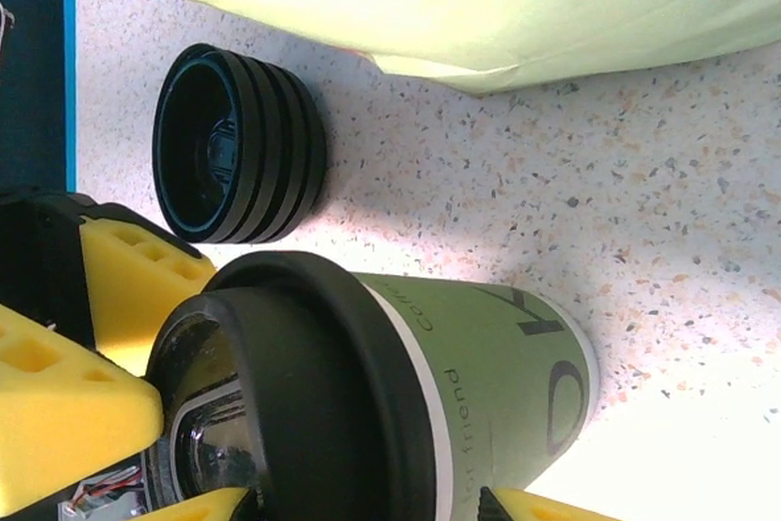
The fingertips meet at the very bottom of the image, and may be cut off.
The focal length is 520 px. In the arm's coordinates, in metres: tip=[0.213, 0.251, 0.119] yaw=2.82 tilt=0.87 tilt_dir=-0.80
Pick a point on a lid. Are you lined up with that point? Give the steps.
Lid: pixel (319, 435)
Going straight down, the gripper lands at: (367, 513)
Error right in the image ≈ 0.000 m
Error up in the image ≈ 0.017 m
Image right, in the arm's axes = (cos(yaw), sin(yaw)) = (cos(2.82), sin(2.82)) = (-0.949, 0.316)
Image up, in the arm's axes = (-sin(yaw), cos(yaw)) = (-0.316, -0.949)
Move = error right × image right + error up × image up = 0.000 × (-0.949, 0.316) + 0.017 × (-0.316, -0.949) = (-0.005, -0.016) m
Target = tip + move = (0.213, 0.251) + (-0.005, -0.016) = (0.208, 0.235) m
Distance to move = √((-0.005)² + (-0.016)²) = 0.017 m
Lined up (within 0.02 m)? 0.017 < 0.02, so yes
